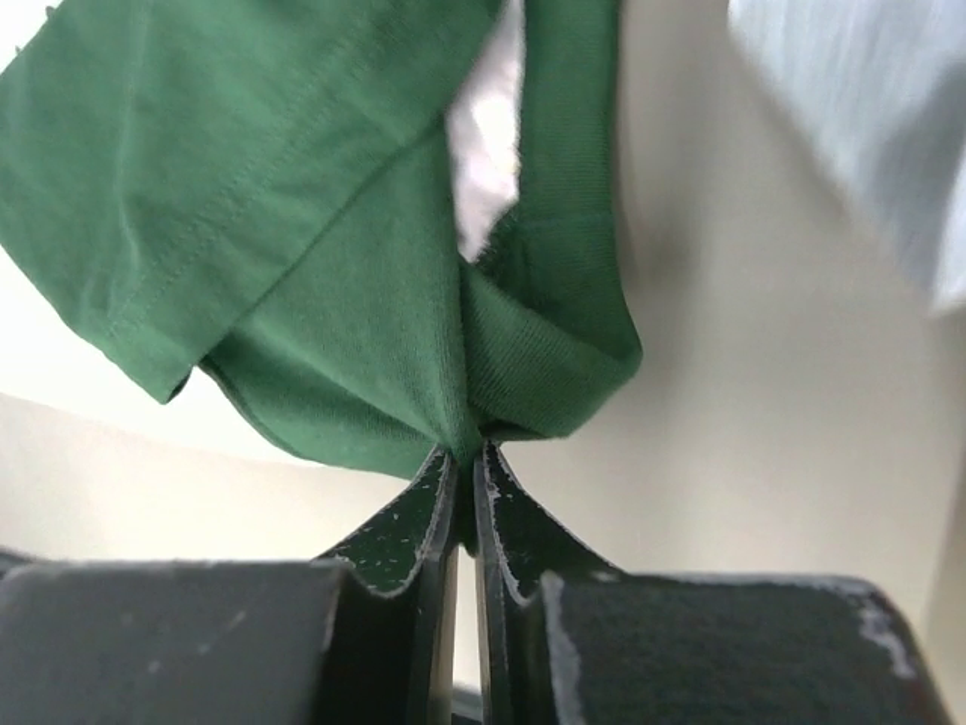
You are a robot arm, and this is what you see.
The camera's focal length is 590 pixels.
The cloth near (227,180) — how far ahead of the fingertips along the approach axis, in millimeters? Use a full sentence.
Ignoring sideways offset, the cloth near (227,180) is ahead of the fingertips along the gripper's axis by 64mm.

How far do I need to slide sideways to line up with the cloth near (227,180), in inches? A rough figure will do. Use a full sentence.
The off-center distance of the cloth near (227,180) from the gripper centerline is 3in to the left.

